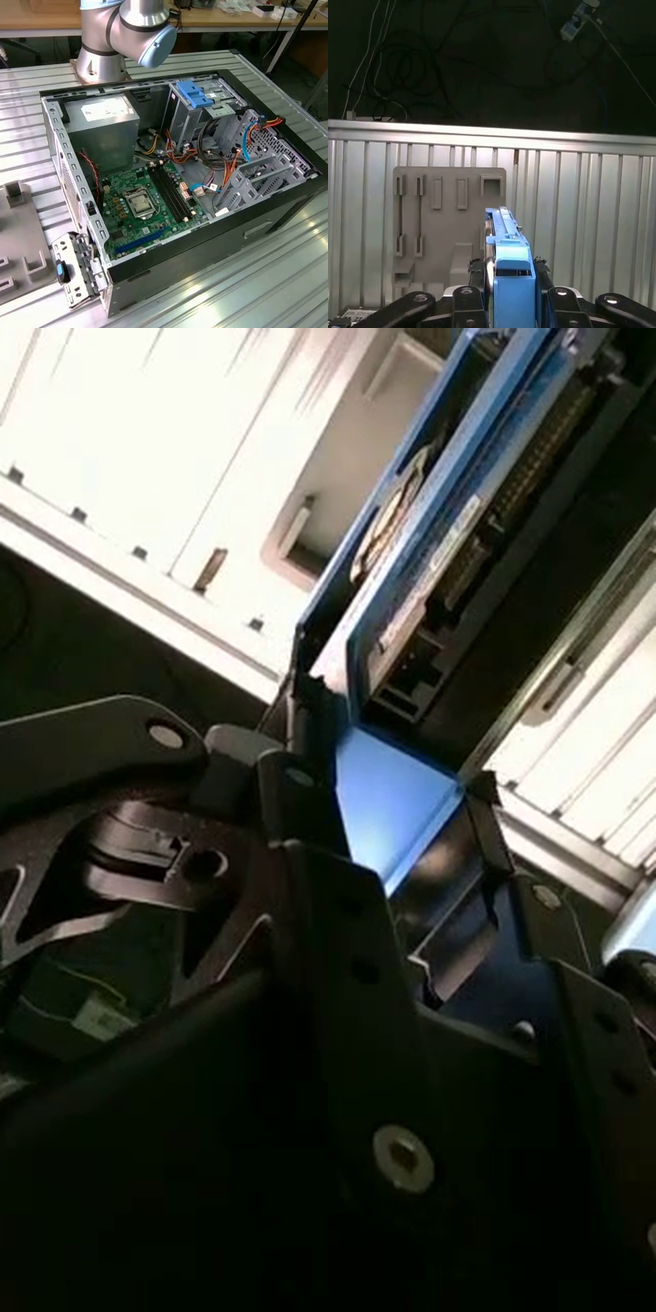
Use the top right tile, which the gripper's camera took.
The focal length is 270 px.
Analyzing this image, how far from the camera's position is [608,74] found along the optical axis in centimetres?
132.3

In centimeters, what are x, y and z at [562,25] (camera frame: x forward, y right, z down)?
(130.2, 34.0, -66.4)

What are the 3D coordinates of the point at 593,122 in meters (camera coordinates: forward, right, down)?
(1.332, 0.497, -0.202)

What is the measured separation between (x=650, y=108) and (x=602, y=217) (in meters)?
1.066

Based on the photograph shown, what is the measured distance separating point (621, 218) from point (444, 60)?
1.100 metres

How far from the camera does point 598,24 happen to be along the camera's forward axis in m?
1.313

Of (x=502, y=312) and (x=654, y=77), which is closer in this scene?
(x=502, y=312)

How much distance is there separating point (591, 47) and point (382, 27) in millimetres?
1019

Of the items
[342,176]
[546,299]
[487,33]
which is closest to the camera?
[546,299]

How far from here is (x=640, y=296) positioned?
0.522 meters

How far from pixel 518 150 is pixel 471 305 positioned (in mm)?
422

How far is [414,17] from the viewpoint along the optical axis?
4.262 feet

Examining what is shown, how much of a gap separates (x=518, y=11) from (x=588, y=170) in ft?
3.524

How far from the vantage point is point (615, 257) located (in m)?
0.519

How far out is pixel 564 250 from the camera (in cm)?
51.5

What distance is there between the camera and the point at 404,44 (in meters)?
1.306

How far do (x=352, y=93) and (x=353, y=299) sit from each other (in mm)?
1106

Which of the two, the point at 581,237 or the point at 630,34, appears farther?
the point at 630,34

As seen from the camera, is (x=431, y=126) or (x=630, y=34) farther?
(x=630, y=34)

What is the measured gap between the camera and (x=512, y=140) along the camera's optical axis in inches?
19.99

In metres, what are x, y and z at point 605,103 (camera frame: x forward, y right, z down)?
(1.329, 0.553, -0.295)

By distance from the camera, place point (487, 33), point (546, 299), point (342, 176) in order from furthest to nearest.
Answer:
point (487, 33), point (342, 176), point (546, 299)

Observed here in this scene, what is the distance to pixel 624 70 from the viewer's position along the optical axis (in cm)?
132.5
